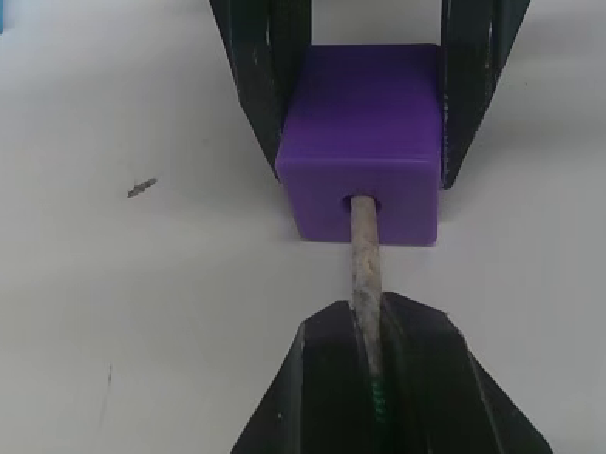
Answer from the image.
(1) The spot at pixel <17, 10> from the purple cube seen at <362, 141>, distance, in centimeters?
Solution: 13.9 cm
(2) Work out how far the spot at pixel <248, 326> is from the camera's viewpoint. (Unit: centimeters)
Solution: 11.9 cm
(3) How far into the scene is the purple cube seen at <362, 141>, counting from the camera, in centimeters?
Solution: 10.4 cm
